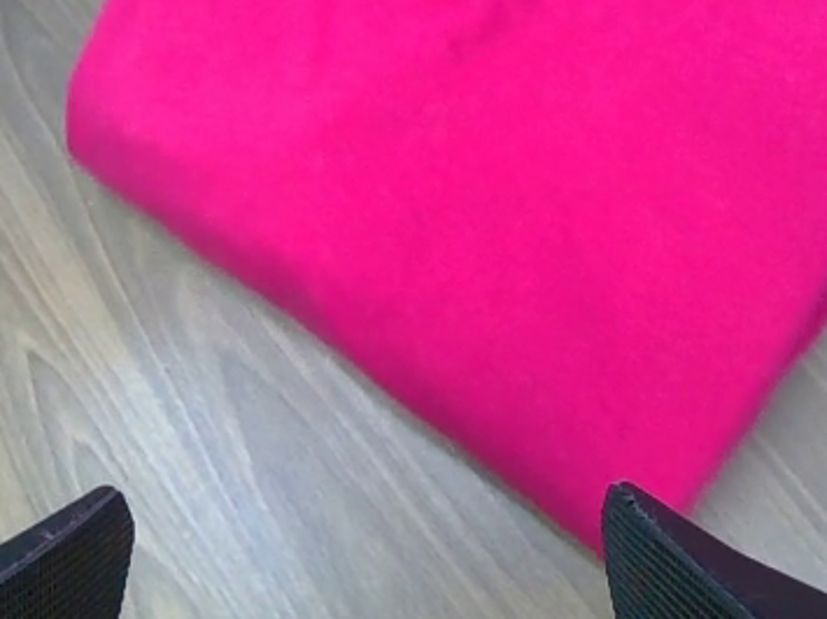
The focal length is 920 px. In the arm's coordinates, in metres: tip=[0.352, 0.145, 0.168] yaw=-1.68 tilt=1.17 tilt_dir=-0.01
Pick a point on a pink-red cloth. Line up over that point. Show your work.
Pink-red cloth: at (560, 112)
Going straight down, the gripper lands at: (492, 579)
Error right in the image ≈ 0.032 m
Error up in the image ≈ 0.157 m
Image right, in the arm's axes = (cos(yaw), sin(yaw)) = (cos(-1.68), sin(-1.68)) = (-0.109, -0.994)
Image up, in the arm's axes = (-sin(yaw), cos(yaw)) = (0.994, -0.109)
Move = error right × image right + error up × image up = 0.032 × (-0.109, -0.994) + 0.157 × (0.994, -0.109) = (0.153, -0.049) m
Goal = tip + move = (0.352, 0.145) + (0.153, -0.049) = (0.505, 0.096) m
Length of the move = √(0.153² + (-0.049)²) = 0.161 m
Lined up to begin with (within 0.02 m)? 0.161 ≥ 0.02, so no
